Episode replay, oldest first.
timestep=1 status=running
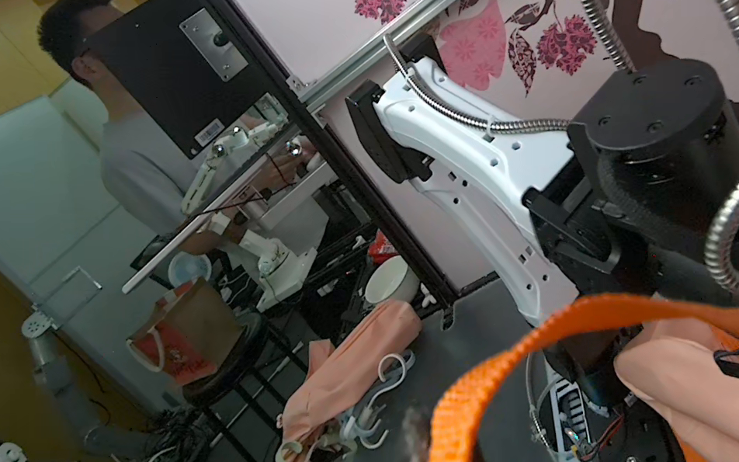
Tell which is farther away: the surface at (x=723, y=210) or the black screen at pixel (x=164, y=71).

The black screen at pixel (x=164, y=71).

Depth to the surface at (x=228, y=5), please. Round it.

30 inches.

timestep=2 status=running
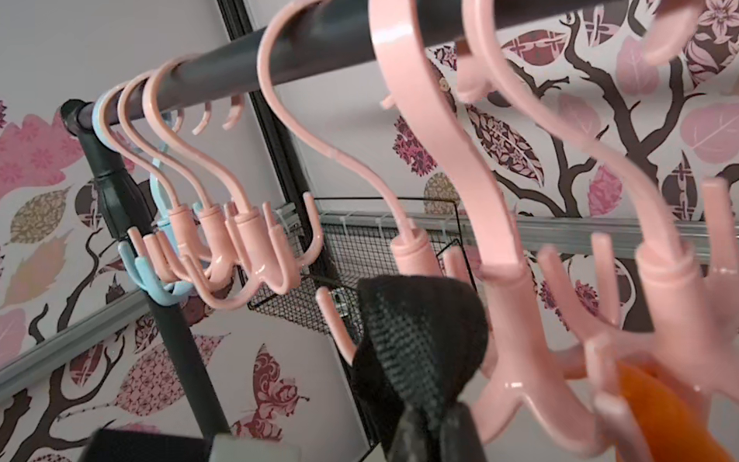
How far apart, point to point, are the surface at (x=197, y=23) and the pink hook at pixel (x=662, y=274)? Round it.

35 inches.

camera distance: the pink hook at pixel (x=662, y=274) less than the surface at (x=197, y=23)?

Yes.

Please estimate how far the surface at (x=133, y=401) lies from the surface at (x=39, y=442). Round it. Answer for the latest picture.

4 inches.

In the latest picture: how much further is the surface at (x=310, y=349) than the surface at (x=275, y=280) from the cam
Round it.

29 inches.

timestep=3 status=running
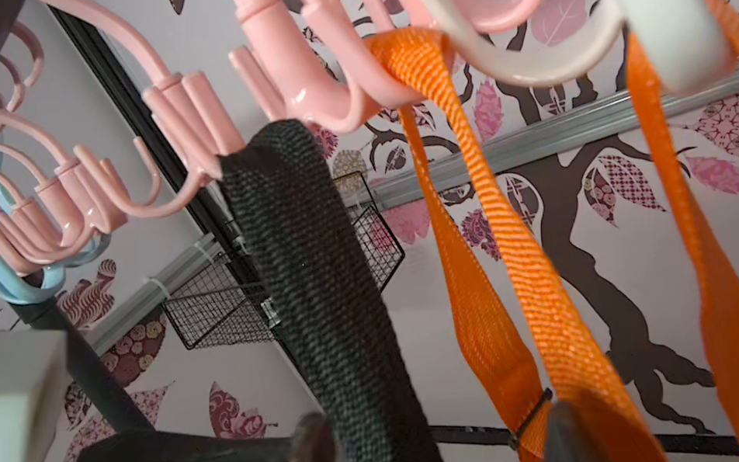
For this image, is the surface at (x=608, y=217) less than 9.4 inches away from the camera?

No.

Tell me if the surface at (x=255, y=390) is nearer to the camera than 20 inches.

No.

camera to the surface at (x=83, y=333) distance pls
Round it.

33 inches.

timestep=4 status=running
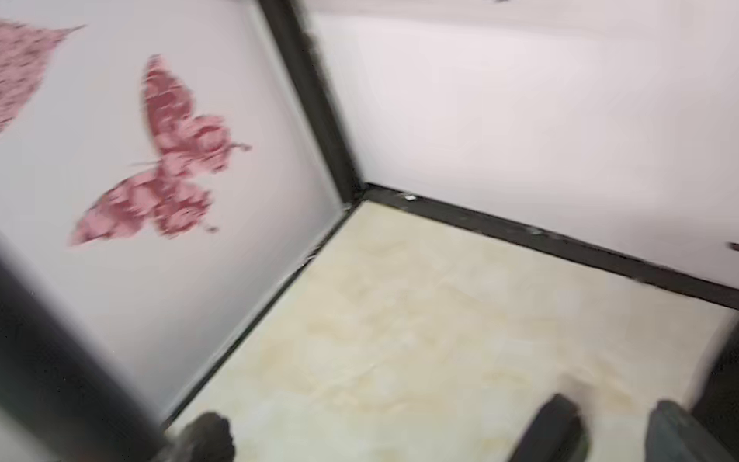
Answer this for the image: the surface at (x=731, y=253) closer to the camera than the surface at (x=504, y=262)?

Yes.

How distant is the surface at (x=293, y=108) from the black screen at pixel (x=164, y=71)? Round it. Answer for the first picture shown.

9 inches.

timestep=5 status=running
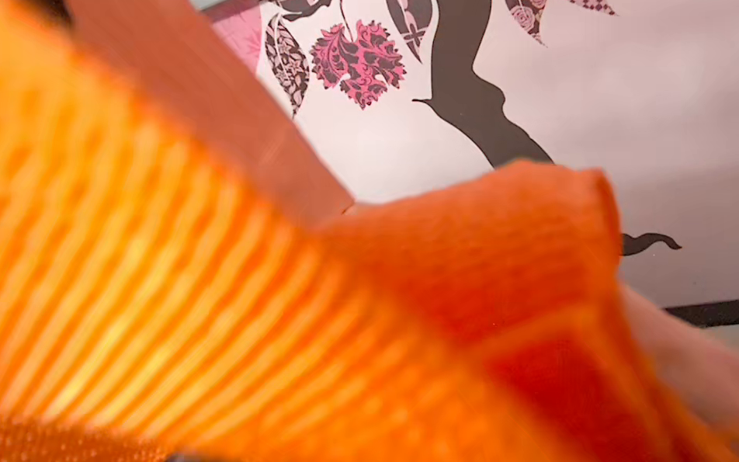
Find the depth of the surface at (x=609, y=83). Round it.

16 inches.

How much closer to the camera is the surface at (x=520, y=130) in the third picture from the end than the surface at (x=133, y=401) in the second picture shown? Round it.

10 inches.

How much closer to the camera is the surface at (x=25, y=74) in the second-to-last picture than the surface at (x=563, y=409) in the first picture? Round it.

8 inches.

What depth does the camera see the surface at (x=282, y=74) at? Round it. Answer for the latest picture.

19 inches.

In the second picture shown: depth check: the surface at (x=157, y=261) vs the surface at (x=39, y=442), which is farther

The surface at (x=39, y=442).

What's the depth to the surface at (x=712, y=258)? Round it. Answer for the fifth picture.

19 inches.

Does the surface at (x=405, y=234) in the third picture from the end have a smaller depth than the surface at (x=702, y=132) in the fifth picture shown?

No.

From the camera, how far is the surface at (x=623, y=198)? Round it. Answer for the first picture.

9 inches.

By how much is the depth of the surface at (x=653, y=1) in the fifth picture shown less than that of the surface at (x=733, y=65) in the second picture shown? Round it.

2 inches.

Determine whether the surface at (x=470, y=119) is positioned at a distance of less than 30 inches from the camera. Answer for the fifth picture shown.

Yes.

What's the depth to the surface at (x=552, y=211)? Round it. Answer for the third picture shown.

25 inches.

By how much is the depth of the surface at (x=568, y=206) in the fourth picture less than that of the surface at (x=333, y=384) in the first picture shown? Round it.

13 inches.

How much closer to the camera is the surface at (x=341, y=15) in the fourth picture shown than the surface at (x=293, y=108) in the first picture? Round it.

11 inches.

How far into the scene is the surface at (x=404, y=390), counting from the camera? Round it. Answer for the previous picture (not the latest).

19 inches.

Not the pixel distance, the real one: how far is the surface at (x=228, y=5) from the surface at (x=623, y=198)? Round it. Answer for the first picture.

27 inches.

